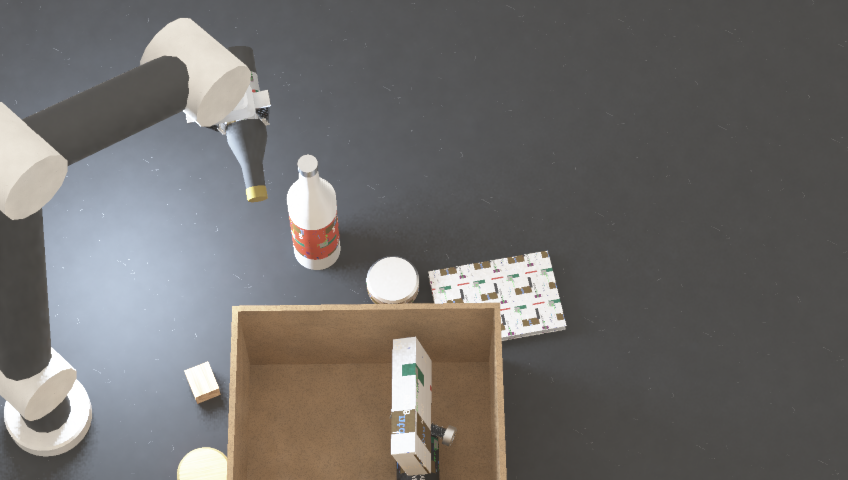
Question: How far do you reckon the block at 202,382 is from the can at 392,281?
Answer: 34 cm

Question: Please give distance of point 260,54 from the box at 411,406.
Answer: 78 cm

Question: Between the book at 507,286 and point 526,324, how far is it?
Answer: 7 cm

